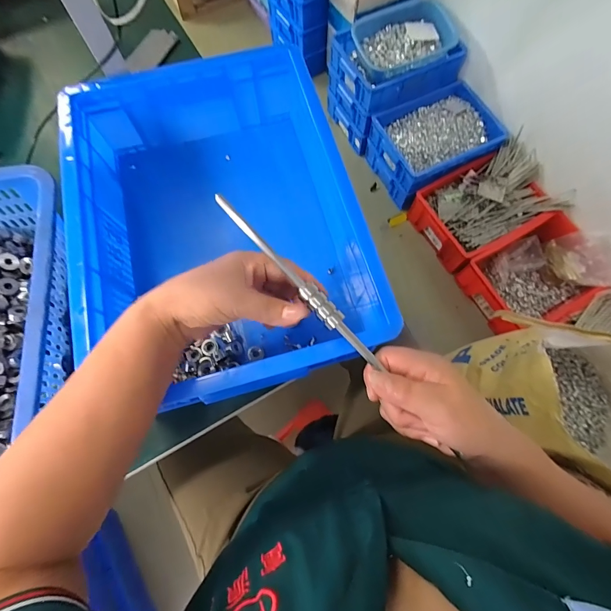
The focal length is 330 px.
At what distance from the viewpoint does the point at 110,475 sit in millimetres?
253

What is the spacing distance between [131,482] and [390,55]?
67.81 inches

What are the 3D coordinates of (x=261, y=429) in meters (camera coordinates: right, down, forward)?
(-0.125, 0.351, 0.949)

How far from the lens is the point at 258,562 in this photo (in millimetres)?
222

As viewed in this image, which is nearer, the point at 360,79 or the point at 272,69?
the point at 272,69

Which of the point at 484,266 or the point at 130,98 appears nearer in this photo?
the point at 130,98

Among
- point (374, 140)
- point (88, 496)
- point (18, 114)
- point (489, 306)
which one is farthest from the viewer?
point (374, 140)

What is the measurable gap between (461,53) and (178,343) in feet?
5.020

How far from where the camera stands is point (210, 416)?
1.319ft

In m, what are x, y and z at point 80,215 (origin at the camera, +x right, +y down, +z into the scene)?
(-0.241, -0.096, 0.356)

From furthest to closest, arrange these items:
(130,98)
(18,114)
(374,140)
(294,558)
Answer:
(374,140)
(18,114)
(130,98)
(294,558)

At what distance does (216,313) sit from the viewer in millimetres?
267

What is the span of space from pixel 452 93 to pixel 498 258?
71.5cm

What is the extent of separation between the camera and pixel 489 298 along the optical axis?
1.139 meters

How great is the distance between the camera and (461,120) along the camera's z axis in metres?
1.329

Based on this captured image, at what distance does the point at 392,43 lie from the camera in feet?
4.121

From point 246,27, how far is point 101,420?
2.152 metres

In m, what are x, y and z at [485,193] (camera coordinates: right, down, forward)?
(0.682, -0.426, 1.270)

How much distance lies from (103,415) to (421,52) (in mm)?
1532

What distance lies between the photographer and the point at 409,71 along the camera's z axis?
3.942 feet

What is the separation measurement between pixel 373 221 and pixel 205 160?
97.0 cm

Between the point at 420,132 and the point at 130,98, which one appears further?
the point at 420,132

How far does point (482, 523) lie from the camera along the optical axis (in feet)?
0.715
